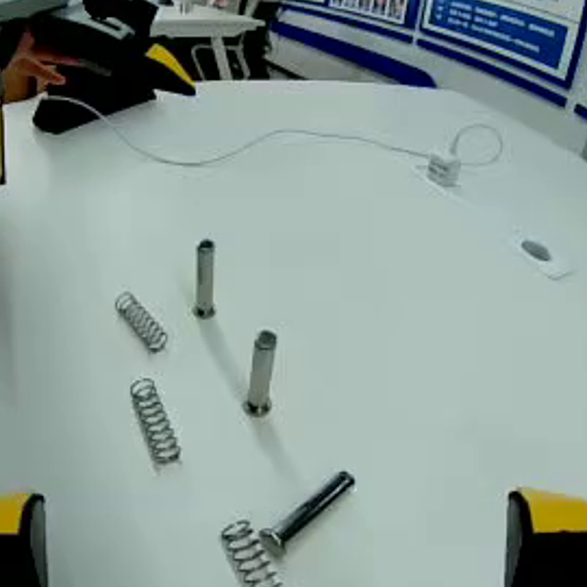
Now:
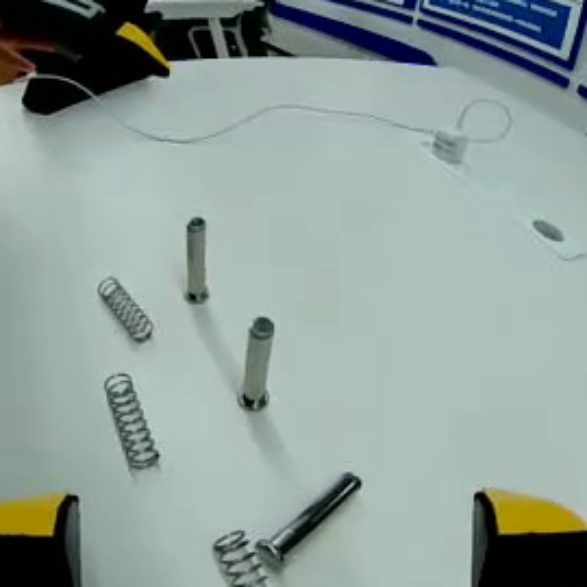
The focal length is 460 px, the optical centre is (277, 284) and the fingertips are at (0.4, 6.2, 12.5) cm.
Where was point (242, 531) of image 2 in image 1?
[247, 521]
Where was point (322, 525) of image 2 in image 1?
[319, 517]
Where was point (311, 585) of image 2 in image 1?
[309, 572]
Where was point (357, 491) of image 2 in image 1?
[351, 488]
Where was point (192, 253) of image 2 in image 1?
[201, 272]
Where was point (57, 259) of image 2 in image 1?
[74, 275]
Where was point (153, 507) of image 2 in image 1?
[173, 497]
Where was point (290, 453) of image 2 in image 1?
[290, 453]
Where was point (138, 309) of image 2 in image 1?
[153, 322]
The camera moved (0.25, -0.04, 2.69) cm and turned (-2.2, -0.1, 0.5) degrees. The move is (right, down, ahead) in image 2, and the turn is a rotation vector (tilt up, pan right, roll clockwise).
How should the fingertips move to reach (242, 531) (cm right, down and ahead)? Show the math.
Match in image 1: (247, 521)
Lens distortion: large, but it mostly cancels out here
Corrected for the turn = (247, 521) rotated by (2.2, 0.1, -0.5) degrees = (250, 499)
Shift in y = 499 - 531 = -32 px
Pixels from centre = 499 - 284 = 215 px
Depth = (focal length * move down - pixels from centre * move ahead) / shift = (460 * (-0.04) - 215 * 2.69) / (-32) = (-18.4 - 578.35) / (-32) = -596.75 / (-32) = 18.6 cm
Right of the camera: about -1.6 cm
Down from the camera: about 11.2 cm
From the fingertips = (right, down, depth) - fingertips = (-1.6, 11.2, 18.6) - (0.4, 6.2, 12.5) = (-2.0, 5.0, 6.1) cm
Between the fingers? no
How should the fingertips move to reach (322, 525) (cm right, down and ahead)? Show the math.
Match in image 1: (319, 517)
Lens distortion: large, but it mostly cancels out here
Corrected for the turn = (319, 517) rotated by (2.2, 0.1, -0.5) degrees = (321, 495)
Shift in y = 495 - 525 = -30 px
Pixels from centre = 495 - 284 = 211 px
Depth = (focal length * move down - pixels from centre * move ahead) / shift = (460 * (-0.04) - 211 * 2.69) / (-30) = (-18.4 - 567.59) / (-30) = -585.99 / (-30) = 19.5 cm
Right of the camera: about 2.1 cm
Down from the camera: about 11.4 cm
From the fingertips = (right, down, depth) - fingertips = (2.1, 11.4, 19.5) - (0.4, 6.2, 12.5) = (1.7, 5.2, 7.0) cm
Between the fingers? no
